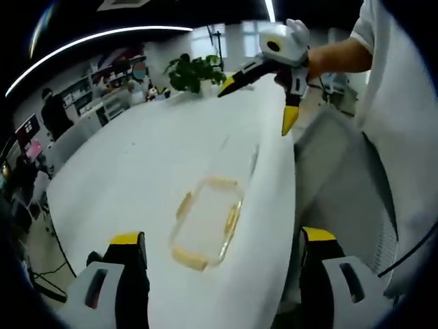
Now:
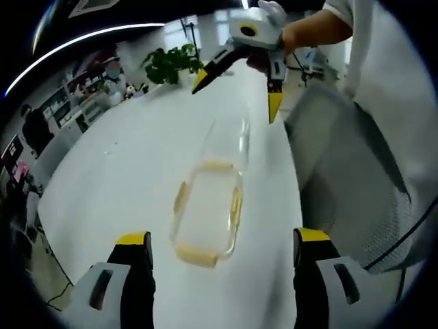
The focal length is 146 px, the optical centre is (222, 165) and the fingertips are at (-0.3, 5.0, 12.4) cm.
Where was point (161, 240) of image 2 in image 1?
[160, 240]
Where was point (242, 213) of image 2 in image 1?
[238, 227]
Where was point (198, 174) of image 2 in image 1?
[204, 186]
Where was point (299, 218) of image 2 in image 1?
[290, 240]
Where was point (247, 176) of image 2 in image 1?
[248, 194]
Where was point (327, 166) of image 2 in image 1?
[328, 194]
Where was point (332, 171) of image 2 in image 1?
[331, 200]
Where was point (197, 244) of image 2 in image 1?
[191, 249]
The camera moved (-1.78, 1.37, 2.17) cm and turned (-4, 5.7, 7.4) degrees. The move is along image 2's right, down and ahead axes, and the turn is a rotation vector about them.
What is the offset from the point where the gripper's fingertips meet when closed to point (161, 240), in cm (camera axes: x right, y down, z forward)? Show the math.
Same point in image 1: (160, 240)
Lens distortion: too large to triangulate
Estimated depth ≈ 21.6 cm
Right of the camera ≈ -10.9 cm
Down from the camera ≈ 13.3 cm
From the fingertips = (right, down, depth) − fingertips = (-10.9, 13.3, 21.6) − (-0.3, 5.0, 12.4) = (-10.6, 8.3, 9.2) cm
Between the fingers? no
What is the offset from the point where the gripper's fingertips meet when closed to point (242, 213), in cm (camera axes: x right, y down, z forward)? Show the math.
Same point in image 1: (238, 227)
Lens distortion: too large to triangulate
Estimated depth ≈ 24.2 cm
Right of the camera ≈ 3.5 cm
Down from the camera ≈ 8.4 cm
From the fingertips = (right, down, depth) − fingertips = (3.5, 8.4, 24.2) − (-0.3, 5.0, 12.4) = (3.8, 3.4, 11.8) cm
Between the fingers? no
